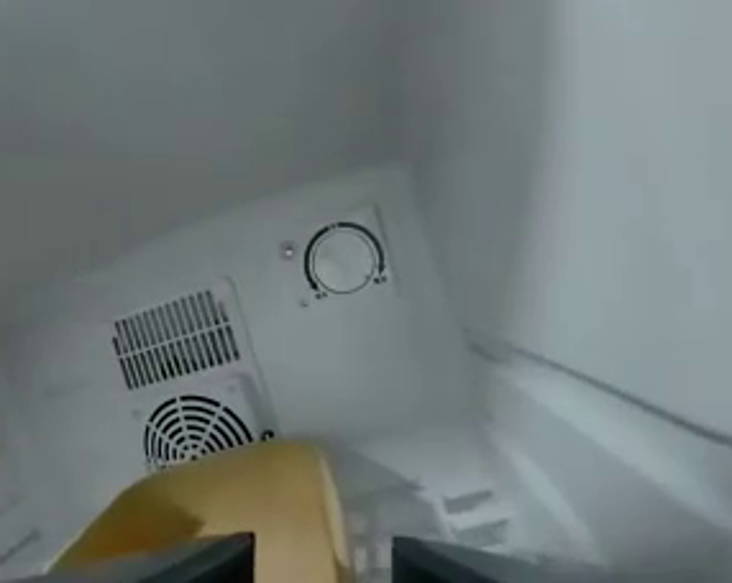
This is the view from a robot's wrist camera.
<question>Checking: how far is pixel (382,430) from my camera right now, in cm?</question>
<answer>~22.5 cm</answer>
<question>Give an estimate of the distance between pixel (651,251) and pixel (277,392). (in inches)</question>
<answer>~8.3 in</answer>
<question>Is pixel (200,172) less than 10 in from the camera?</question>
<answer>yes</answer>
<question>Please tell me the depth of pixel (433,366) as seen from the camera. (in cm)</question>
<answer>~22.2 cm</answer>
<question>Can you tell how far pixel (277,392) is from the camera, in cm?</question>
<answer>~22.7 cm</answer>
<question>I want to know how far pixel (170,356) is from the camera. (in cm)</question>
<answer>~22.9 cm</answer>
